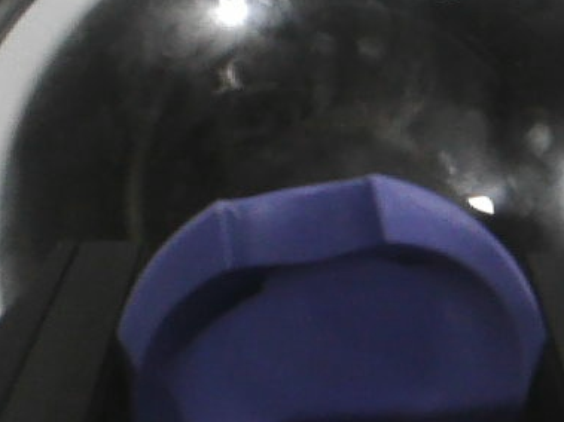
Camera distance of the surface at (x=23, y=321)?
A. 0.094 m B. 0.173 m
Answer: A. 0.094 m
Checking: how far is the surface at (x=423, y=369) from my camera right now?
A. 0.093 m B. 0.044 m
Answer: A. 0.093 m
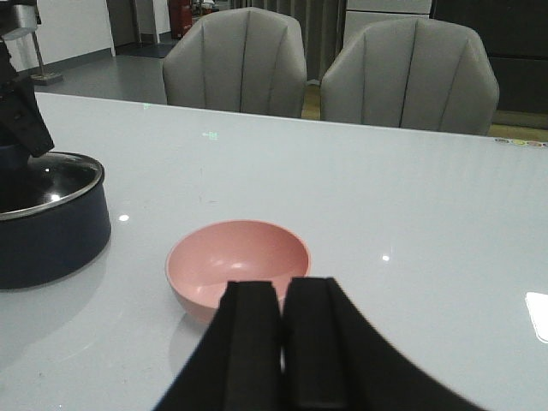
Camera distance of the surface at (x=127, y=367)?
A. 0.583 m B. 0.355 m
Answer: B. 0.355 m
Checking: how far is the surface at (x=513, y=225) from my camera right now?
A. 0.546 m B. 0.293 m
Answer: A. 0.546 m
